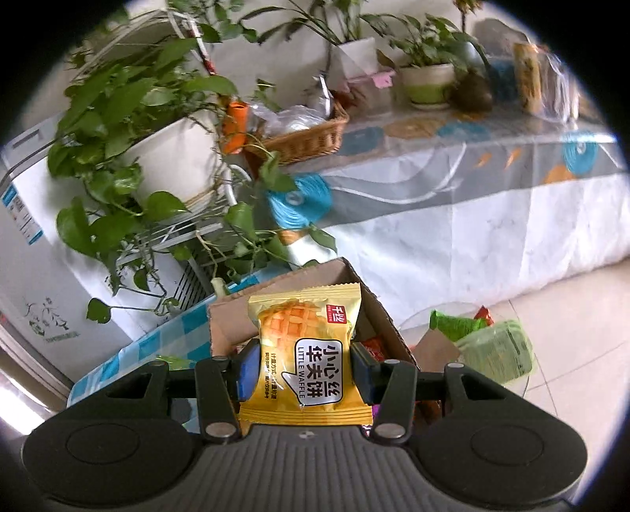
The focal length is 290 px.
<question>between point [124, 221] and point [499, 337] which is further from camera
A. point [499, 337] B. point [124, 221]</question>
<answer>A</answer>
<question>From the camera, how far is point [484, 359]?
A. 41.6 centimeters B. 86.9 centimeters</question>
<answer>A</answer>
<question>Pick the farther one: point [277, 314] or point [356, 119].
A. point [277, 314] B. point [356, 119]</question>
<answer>B</answer>
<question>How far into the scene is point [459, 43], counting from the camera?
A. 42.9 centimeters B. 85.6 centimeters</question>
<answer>A</answer>
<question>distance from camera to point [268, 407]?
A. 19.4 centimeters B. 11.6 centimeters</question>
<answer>B</answer>
